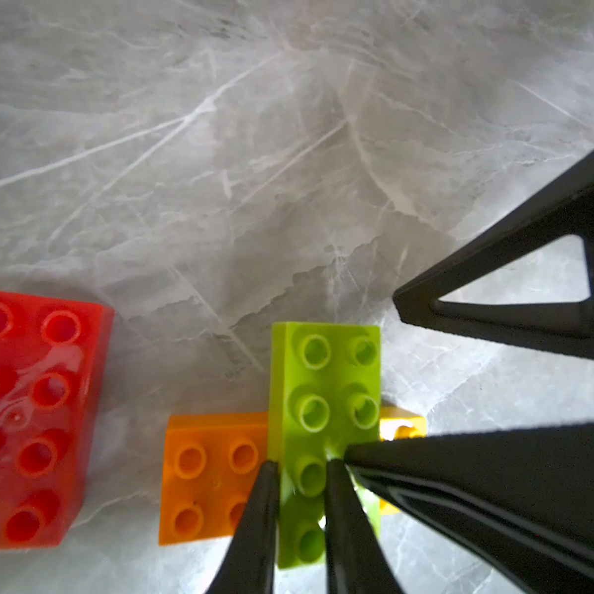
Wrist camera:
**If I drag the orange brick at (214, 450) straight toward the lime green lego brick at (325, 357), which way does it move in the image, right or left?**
Right

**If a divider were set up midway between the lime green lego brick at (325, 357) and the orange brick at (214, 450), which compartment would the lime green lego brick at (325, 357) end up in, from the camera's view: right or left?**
Right

